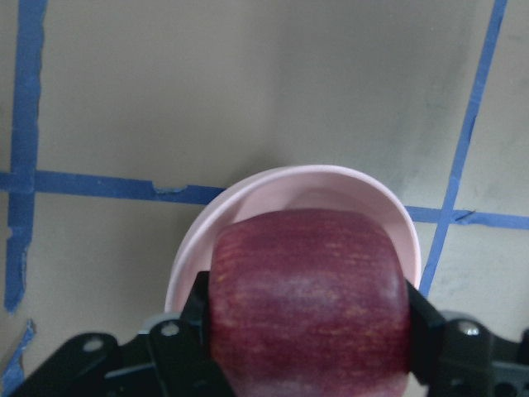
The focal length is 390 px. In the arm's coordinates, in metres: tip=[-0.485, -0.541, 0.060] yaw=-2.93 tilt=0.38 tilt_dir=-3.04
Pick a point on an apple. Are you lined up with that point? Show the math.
Apple: at (309, 308)
Going straight down, the gripper lands at: (298, 291)
Error right in the picture ≈ -0.011 m (as if seen from straight overhead; perspective puts the point's pixel right of the landing spot)
Error up in the picture ≈ 0.013 m (as if seen from straight overhead; perspective puts the point's pixel below the landing spot)
Picture right, in the arm's axes = (cos(yaw), sin(yaw)) = (cos(-2.93), sin(-2.93)) = (-0.978, -0.210)
Picture up, in the arm's axes = (-sin(yaw), cos(yaw)) = (0.210, -0.978)
Move = error right × picture right + error up × picture up = -0.011 × (-0.978, -0.210) + 0.013 × (0.210, -0.978) = (0.013, -0.010) m
Target = tip + move = (-0.485, -0.541) + (0.013, -0.010) = (-0.472, -0.551) m
Distance to move = √(0.013² + (-0.010)²) = 0.016 m
Lined up (within 0.02 m)? 0.016 < 0.02, so yes
